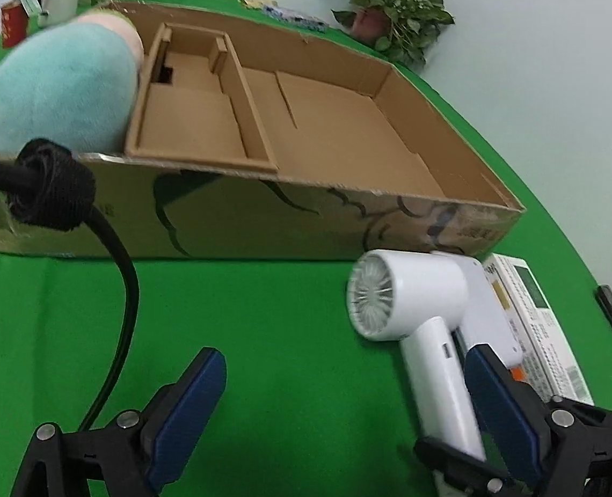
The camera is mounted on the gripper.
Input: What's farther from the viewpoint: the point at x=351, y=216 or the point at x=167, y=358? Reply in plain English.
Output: Looking at the point at x=351, y=216 and the point at x=167, y=358, the one further back is the point at x=351, y=216.
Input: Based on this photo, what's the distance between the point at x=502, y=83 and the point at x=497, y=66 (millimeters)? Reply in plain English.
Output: The estimated distance from the point at x=497, y=66 to the point at x=502, y=83 is 60 mm.
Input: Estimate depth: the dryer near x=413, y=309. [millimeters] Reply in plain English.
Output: The z-distance from the camera to the dryer near x=413, y=309 is 178 mm.
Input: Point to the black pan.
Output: The camera can't see the black pan from here.
